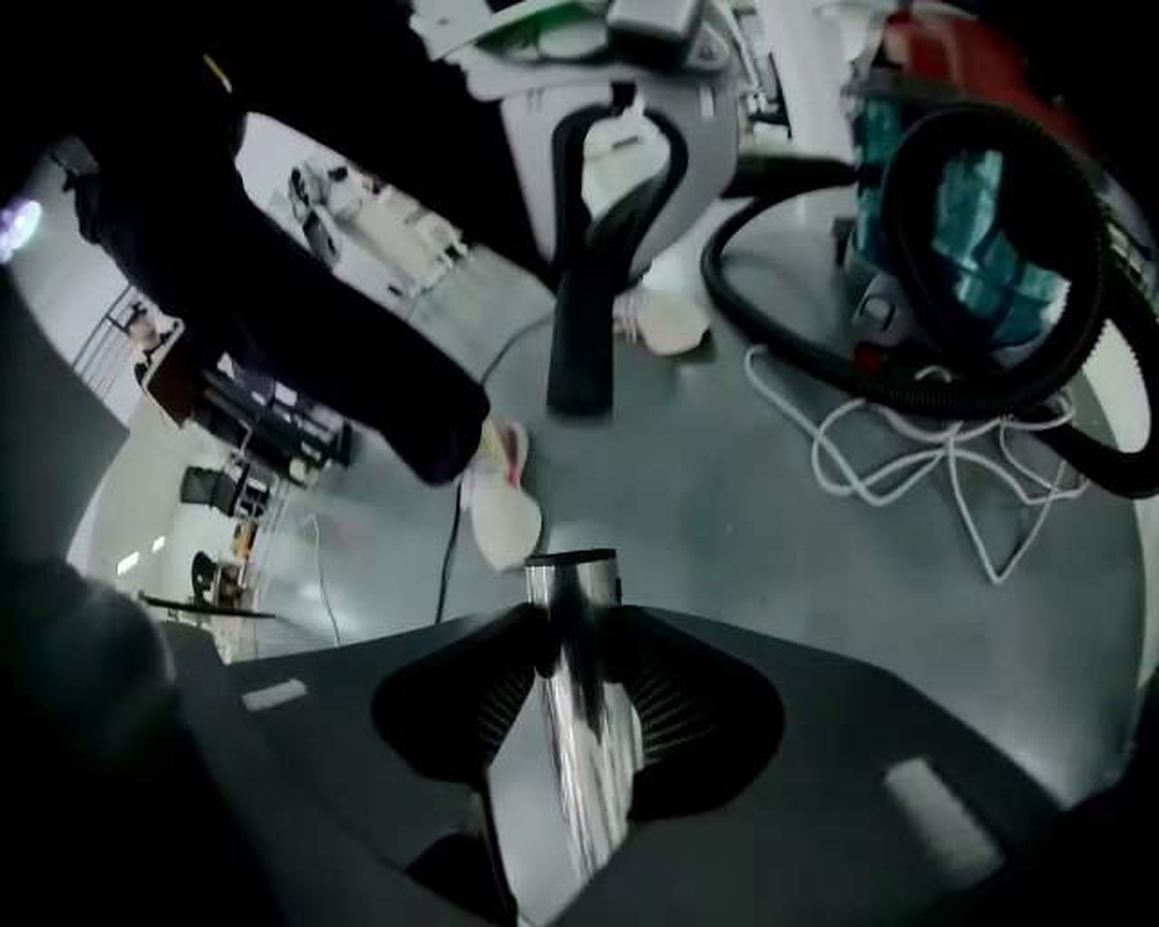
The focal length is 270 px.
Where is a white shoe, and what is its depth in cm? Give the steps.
Pixel: (504, 516)
Edge pixels: (460, 501), (524, 491)
Apparent span = sqrt((524 - 460)^2 + (501 - 491)^2) = 65 px
Physical span: about 9.0 cm
Distance from the camera = focal length * physical span / apparent span = 270 * 9.0 / 65 = 37.4 cm
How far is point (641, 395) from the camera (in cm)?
40.0
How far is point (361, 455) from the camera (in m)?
0.775
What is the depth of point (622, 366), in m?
0.443
